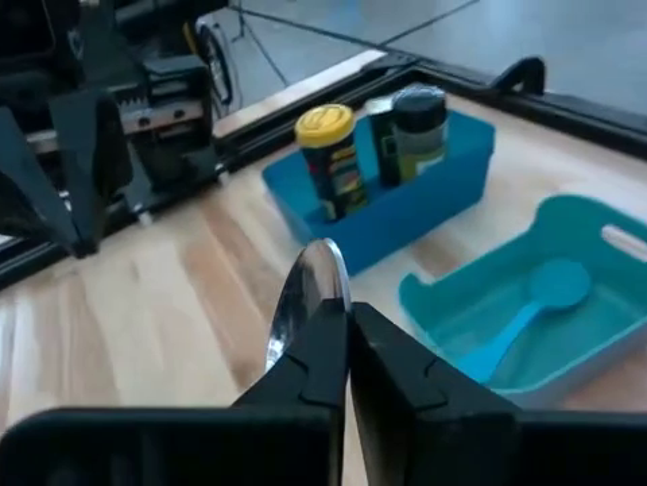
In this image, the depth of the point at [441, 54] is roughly 281 centimeters.
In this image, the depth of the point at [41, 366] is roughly 38 centimeters.
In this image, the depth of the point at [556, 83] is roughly 223 centimeters.
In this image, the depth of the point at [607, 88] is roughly 209 centimeters.
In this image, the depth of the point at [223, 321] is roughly 37 centimeters.
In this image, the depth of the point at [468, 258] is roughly 36 centimeters.
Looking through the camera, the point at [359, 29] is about 351 centimeters away.
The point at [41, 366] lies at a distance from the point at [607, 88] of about 248 centimeters.
